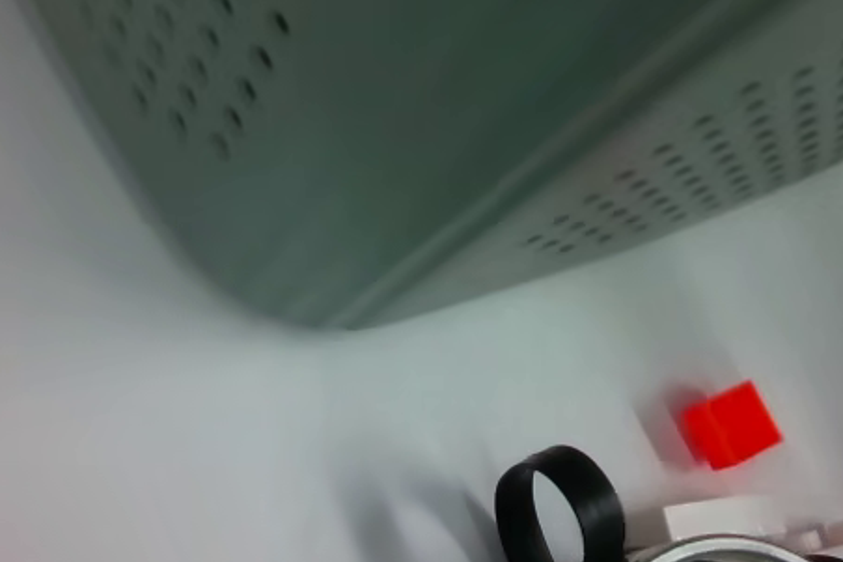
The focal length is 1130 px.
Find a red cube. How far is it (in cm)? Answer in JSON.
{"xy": [730, 422], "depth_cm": 26.7}
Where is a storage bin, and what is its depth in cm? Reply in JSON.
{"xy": [491, 25], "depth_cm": 13.3}
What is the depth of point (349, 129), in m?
0.165
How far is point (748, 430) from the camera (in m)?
0.268
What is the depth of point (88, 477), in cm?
22.2
